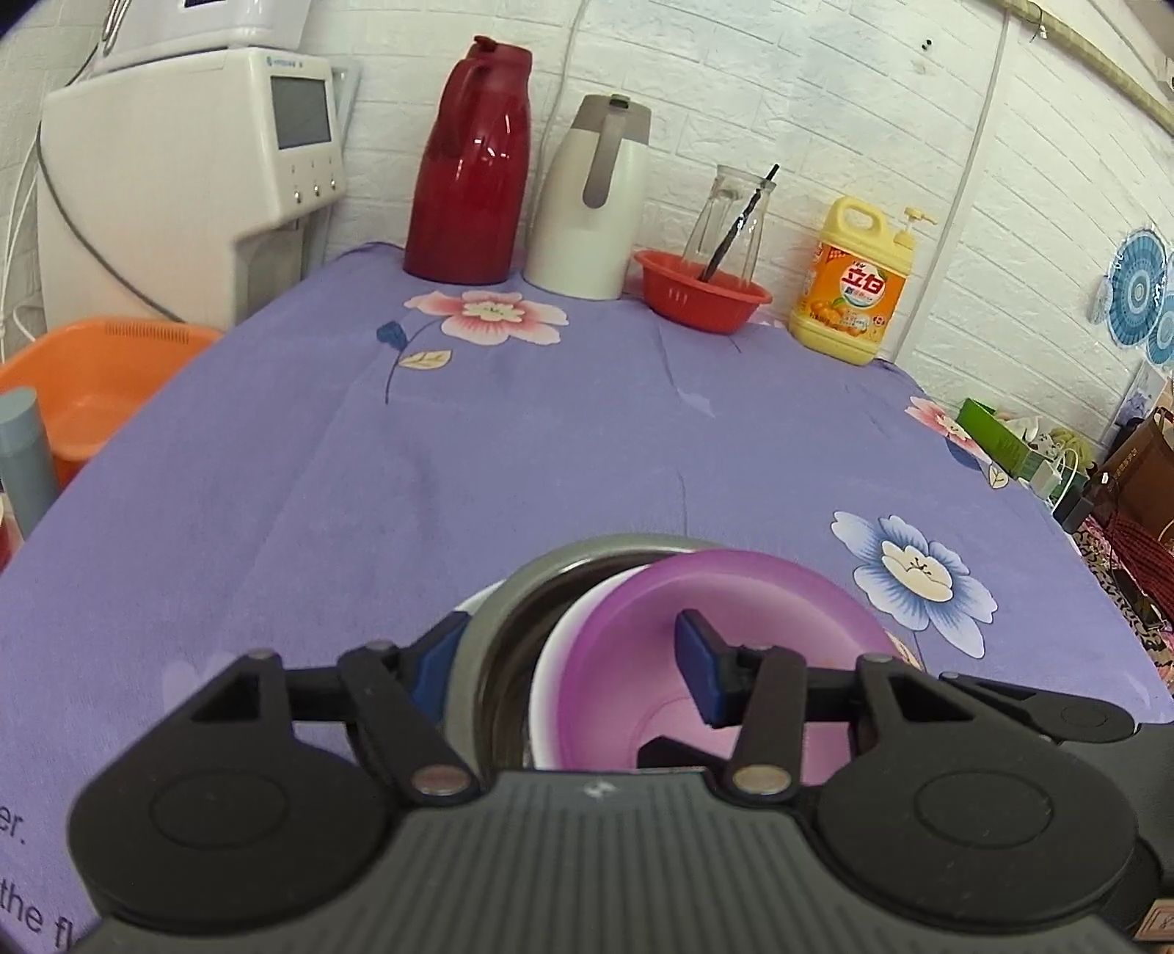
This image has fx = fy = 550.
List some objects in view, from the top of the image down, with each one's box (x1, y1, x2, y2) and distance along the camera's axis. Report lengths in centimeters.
red thermos jug: [404, 36, 532, 285], 53.2 cm
white thermos jug: [524, 95, 652, 300], 57.7 cm
glass pitcher: [683, 165, 776, 284], 61.1 cm
yellow detergent bottle: [789, 197, 934, 365], 66.9 cm
red plastic bowl: [635, 250, 773, 335], 62.1 cm
green box: [956, 398, 1087, 500], 79.5 cm

